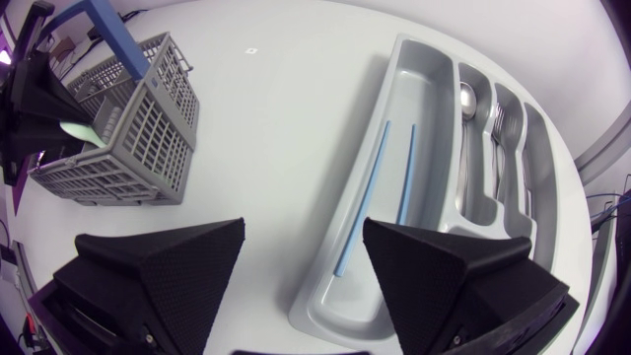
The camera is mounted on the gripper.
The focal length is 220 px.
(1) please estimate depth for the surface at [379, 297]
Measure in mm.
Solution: I'd estimate 165 millimeters.
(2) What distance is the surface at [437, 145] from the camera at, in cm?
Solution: About 21.5 centimeters from the camera.
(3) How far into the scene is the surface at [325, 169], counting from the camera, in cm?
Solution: About 22.5 centimeters.
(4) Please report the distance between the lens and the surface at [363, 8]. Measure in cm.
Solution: Around 41.1 centimeters.
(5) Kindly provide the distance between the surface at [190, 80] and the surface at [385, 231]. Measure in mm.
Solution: ~345 millimeters
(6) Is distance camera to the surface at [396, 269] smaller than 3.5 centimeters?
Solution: No
